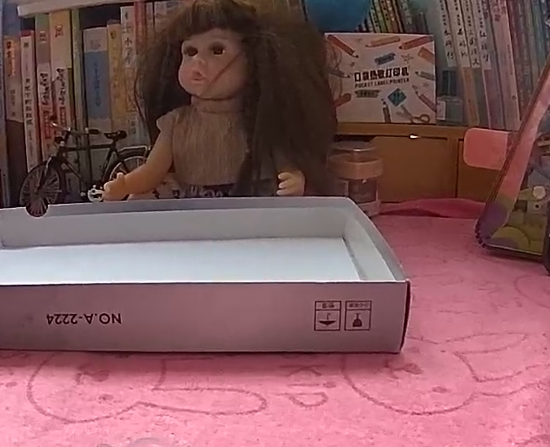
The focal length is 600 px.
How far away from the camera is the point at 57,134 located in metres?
0.657

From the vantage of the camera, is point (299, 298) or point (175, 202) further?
point (175, 202)

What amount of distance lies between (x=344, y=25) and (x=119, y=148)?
0.907ft

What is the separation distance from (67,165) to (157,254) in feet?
0.822

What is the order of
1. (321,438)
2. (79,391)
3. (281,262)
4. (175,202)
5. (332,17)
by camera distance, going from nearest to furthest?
(321,438), (79,391), (281,262), (175,202), (332,17)

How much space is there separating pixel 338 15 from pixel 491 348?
447 mm

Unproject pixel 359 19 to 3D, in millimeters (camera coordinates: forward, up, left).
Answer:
(637, 226, -90)

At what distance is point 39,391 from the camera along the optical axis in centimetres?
23.9

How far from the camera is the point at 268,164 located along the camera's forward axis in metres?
0.542

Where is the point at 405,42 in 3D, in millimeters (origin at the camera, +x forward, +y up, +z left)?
(623, 196, -136)

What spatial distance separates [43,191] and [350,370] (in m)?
0.484

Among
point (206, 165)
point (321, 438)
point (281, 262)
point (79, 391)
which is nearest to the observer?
point (321, 438)

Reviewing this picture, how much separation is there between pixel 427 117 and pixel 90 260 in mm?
382

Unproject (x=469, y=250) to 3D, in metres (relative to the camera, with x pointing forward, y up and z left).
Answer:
(0.474, -0.019, -0.156)

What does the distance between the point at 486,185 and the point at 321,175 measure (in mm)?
192

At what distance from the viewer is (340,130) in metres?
0.629

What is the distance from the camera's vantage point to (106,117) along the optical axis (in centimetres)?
66.8

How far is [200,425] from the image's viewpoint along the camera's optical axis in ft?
0.716

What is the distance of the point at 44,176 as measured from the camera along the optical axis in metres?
0.641

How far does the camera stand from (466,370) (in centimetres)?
26.1

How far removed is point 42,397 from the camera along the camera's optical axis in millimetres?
235

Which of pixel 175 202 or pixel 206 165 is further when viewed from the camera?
pixel 206 165

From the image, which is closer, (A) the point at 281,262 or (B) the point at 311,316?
(B) the point at 311,316
